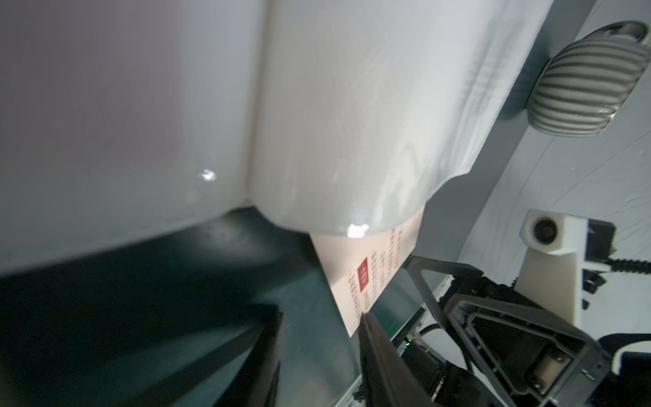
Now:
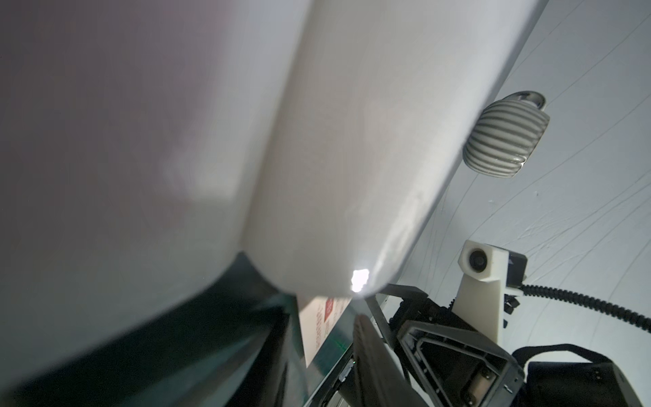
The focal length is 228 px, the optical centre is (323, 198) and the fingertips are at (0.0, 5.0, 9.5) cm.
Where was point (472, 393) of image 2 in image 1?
[539, 375]
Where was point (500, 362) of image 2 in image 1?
[576, 343]
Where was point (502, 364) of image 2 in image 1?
[579, 346]
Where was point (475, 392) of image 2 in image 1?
[543, 375]
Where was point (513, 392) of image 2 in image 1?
[596, 380]
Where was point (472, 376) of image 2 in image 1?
[539, 357]
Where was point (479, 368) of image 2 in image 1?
[548, 348]
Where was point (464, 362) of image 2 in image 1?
[528, 341]
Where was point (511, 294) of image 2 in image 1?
[593, 269]
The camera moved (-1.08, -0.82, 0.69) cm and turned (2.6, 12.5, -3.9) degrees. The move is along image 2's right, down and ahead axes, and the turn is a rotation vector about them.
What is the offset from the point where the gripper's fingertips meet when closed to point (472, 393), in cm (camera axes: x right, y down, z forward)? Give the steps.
Match in image 1: (539, 375)
Lens distortion: small
Without the rotation = (539, 375) rotated by (-2.6, -12.5, 3.9) degrees = (455, 374)
Shift in y = 374 - 393 = -19 px
Pixels from centre = 374 - 198 = 176 px
Depth = (focal length * move down - pixels from centre * move ahead) / shift = (228 * (-0.82) - 176 * 0.69) / (-19) = (-186.96 - 121.44) / (-19) = -308.4 / (-19) = 16.2 cm
Right of the camera: about 10.7 cm
Down from the camera: about 13.0 cm
From the fingertips = (right, down, depth) - fingertips = (10.7, 13.0, 16.2) - (0.0, 5.0, 9.5) = (10.7, 8.0, 6.7) cm
Between the fingers? no
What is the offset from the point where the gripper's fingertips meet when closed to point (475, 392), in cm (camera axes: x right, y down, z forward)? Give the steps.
Match in image 1: (543, 375)
Lens distortion: small, but non-square pixels can throw off triangulation
Depth by eye: about 17.0 cm
Right of the camera: about 11.4 cm
Down from the camera: about 13.6 cm
From the fingertips = (right, down, depth) - fingertips = (11.4, 13.6, 17.0) - (0.0, 5.0, 9.5) = (11.4, 8.6, 7.5) cm
Between the fingers? no
